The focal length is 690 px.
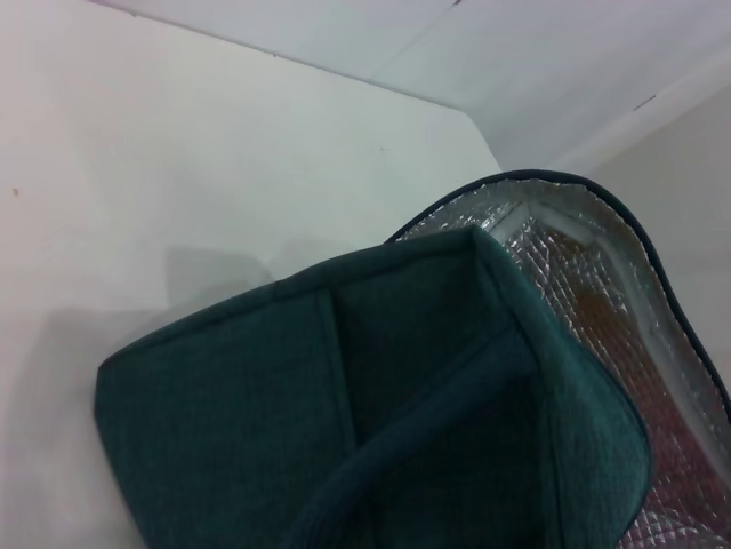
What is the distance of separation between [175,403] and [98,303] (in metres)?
0.063

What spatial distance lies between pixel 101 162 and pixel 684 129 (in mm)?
1221

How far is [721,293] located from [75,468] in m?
1.322

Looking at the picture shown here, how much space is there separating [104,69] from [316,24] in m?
0.189

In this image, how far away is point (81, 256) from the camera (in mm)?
302

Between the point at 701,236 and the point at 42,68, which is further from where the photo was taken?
the point at 701,236

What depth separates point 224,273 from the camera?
0.366 metres

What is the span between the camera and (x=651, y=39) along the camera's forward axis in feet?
2.809

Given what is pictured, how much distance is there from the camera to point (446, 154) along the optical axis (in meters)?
0.708

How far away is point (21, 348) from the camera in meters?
0.261

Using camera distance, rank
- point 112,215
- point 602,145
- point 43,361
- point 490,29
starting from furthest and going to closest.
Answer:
point 602,145 > point 490,29 > point 112,215 > point 43,361

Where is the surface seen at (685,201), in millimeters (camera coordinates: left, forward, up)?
(-615, 1319, 143)

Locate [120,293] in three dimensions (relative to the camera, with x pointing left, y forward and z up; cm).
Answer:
(10.5, 30.8, -0.7)

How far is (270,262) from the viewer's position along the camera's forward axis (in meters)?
0.400

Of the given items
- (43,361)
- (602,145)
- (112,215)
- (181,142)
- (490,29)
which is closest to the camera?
(43,361)

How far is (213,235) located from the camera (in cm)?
37.5

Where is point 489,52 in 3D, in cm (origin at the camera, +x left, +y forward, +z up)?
(-13.0, 69.4, 22.4)

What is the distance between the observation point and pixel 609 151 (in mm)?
1332

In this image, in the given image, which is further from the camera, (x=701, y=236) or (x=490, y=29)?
(x=701, y=236)

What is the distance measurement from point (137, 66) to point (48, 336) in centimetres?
19.0

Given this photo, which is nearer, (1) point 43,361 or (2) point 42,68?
(1) point 43,361

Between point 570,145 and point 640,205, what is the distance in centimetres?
26.8

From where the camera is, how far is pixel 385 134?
61.7 centimetres
